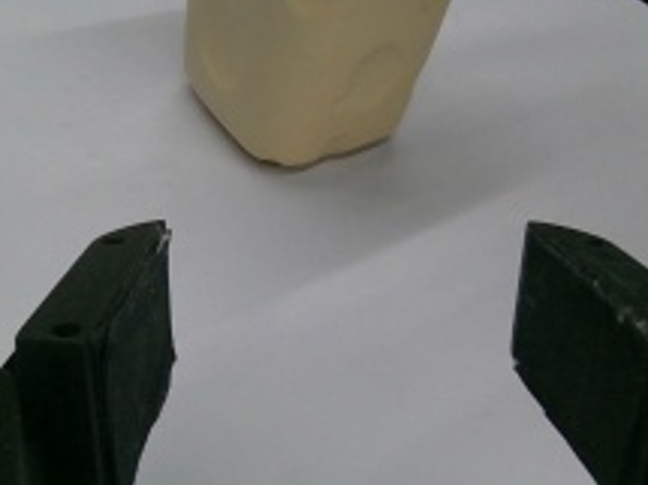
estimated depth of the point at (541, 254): 0.101 m
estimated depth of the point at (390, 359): 0.225 m
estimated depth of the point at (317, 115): 0.255 m
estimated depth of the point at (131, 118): 0.278 m
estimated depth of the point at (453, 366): 0.230 m
